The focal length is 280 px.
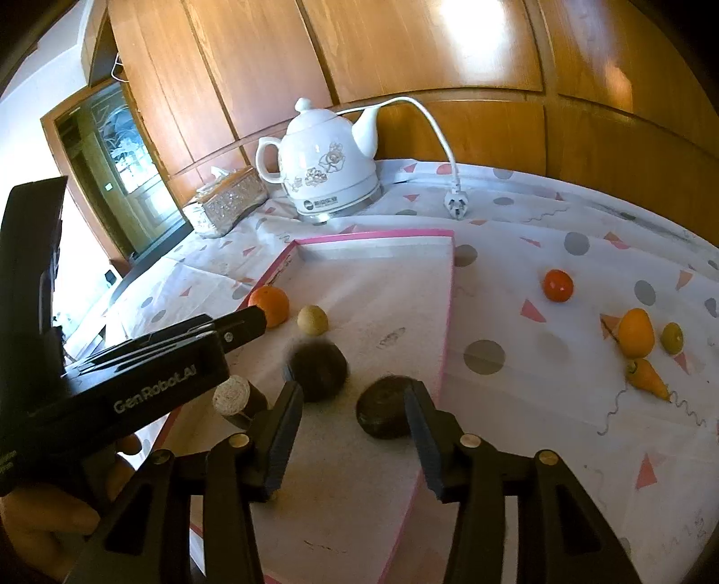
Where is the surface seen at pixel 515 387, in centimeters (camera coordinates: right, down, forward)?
(10.7, 4.9, 15.6)

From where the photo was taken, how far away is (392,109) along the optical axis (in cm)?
37.3

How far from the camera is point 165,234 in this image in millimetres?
3162

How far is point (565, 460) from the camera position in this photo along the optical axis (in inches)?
4.41

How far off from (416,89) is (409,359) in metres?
0.41

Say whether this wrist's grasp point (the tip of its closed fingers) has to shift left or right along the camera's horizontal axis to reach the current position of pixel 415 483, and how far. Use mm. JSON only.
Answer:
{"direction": "right", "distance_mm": 28}

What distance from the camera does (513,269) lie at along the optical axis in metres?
0.22

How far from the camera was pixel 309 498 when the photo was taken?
0.14 meters

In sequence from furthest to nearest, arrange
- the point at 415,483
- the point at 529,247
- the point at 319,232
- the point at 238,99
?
the point at 238,99, the point at 319,232, the point at 529,247, the point at 415,483

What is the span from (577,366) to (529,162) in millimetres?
329

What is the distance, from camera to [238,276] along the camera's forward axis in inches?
14.17

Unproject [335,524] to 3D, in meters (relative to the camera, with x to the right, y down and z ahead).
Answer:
(-0.010, 0.120, 0.124)

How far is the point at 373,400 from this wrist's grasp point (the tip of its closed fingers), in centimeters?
2.9

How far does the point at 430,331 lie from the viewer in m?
0.20

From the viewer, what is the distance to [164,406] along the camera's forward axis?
0.07m

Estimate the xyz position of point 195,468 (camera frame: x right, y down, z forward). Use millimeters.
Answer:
(-48, 47, 65)

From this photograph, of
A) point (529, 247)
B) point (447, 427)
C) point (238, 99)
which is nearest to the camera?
point (447, 427)

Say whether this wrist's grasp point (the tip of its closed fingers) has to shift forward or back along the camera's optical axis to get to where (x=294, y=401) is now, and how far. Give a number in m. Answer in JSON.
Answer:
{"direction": "back", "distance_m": 0.028}

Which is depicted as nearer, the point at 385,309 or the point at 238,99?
the point at 385,309

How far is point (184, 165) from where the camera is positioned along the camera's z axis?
89.0 cm

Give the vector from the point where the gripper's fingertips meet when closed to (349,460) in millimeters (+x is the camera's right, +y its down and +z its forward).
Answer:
(-3, 53, 22)

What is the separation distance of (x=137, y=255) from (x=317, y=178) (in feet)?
12.52

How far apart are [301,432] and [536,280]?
232 millimetres

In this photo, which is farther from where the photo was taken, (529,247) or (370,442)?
(529,247)

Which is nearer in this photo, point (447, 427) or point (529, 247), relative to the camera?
point (447, 427)

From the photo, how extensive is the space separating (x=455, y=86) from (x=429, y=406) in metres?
0.44

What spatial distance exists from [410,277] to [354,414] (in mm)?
137
